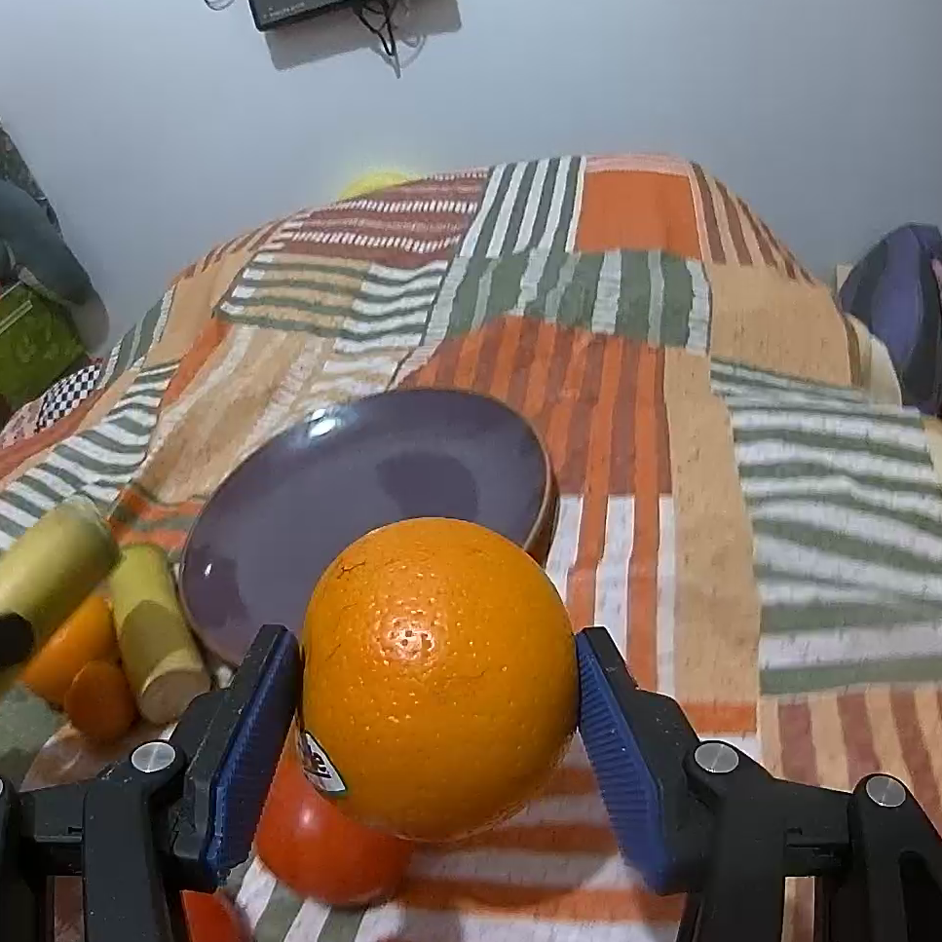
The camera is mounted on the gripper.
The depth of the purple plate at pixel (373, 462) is 33.1 cm.
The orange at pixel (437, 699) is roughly 4.9 cm across.
